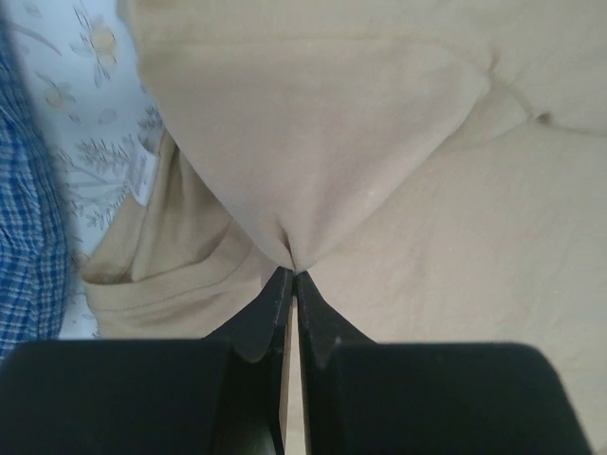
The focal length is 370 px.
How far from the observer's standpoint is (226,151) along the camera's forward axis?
19.4 centimetres

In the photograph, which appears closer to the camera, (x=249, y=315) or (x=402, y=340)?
(x=249, y=315)

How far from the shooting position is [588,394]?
0.28 meters

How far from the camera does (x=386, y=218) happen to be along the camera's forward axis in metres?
0.23

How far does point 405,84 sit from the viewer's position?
19.7 cm

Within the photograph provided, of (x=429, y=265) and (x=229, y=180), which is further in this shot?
(x=429, y=265)

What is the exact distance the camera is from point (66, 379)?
0.03m

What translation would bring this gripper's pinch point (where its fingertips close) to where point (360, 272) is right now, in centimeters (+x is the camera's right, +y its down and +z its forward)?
(4.4, 0.9, 9.3)

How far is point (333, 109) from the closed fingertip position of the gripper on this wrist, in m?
0.10

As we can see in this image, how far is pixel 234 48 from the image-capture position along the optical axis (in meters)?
0.19

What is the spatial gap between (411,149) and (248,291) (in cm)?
13.1

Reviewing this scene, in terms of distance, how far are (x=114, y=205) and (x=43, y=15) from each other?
0.337 feet

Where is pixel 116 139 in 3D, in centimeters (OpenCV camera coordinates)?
(-10.2, -5.2, 21.0)

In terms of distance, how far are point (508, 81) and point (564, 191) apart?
8.0 centimetres

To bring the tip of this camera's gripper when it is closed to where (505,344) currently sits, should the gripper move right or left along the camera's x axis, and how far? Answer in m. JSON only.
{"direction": "right", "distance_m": 0.020}

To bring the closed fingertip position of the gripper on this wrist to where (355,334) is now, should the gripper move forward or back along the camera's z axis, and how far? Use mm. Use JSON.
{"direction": "back", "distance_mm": 66}

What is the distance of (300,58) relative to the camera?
192mm

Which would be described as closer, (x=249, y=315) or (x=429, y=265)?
(x=249, y=315)

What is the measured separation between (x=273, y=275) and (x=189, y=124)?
0.10 metres

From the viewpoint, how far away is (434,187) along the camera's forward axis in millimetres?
223

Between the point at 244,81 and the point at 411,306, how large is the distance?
177 millimetres

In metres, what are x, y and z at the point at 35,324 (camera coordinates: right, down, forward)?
(-0.142, 0.051, 0.200)

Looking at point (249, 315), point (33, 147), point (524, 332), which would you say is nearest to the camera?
point (249, 315)

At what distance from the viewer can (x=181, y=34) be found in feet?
0.61

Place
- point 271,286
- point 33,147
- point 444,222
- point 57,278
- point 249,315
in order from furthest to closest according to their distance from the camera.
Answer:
1. point 444,222
2. point 57,278
3. point 33,147
4. point 271,286
5. point 249,315

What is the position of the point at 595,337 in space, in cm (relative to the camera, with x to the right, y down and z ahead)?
(21.6, 7.7, 26.6)

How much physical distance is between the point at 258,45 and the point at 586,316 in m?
0.28
